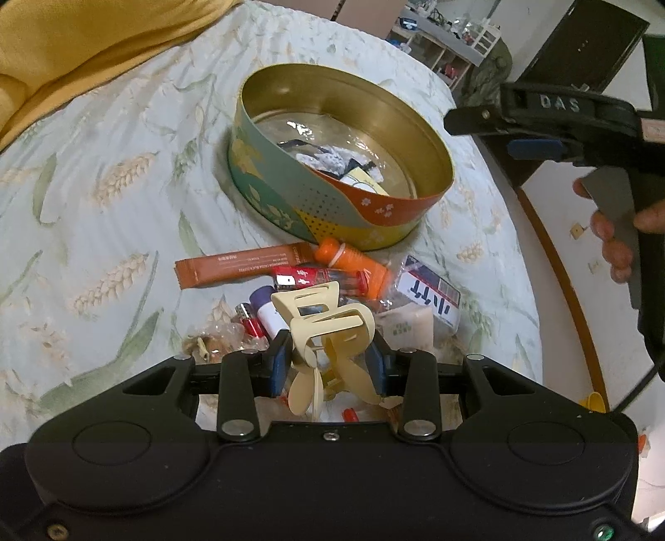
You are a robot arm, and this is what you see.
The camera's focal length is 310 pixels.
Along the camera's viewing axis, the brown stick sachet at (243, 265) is 26 cm out.
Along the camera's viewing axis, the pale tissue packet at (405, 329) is 23 cm out.
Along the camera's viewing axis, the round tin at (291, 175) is 26 cm out.
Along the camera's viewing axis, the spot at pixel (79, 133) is 25 cm out.
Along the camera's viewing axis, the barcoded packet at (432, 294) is 30 cm out.
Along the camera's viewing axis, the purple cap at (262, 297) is 24 cm out.
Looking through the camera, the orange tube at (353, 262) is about 30 cm away.
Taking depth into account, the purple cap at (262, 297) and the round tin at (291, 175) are 11 cm apart.
